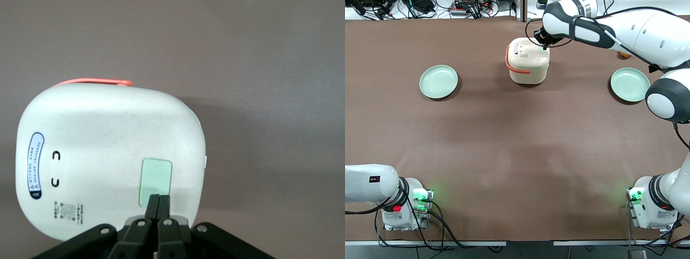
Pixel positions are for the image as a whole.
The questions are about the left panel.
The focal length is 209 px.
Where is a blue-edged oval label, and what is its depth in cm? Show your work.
Location: (37, 165)
Edges: (33, 197), (36, 132)
Span in pixels = sqrt((36 - 33)^2 + (197 - 132)^2) = 65 px
Physical span ≈ 6.2 cm
Distance = focal length * physical span / span in pixels = 209 * 6.2 / 65 = 19.9 cm
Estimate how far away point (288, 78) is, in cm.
32.6
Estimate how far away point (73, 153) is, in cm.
18.2
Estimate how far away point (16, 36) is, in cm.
38.7
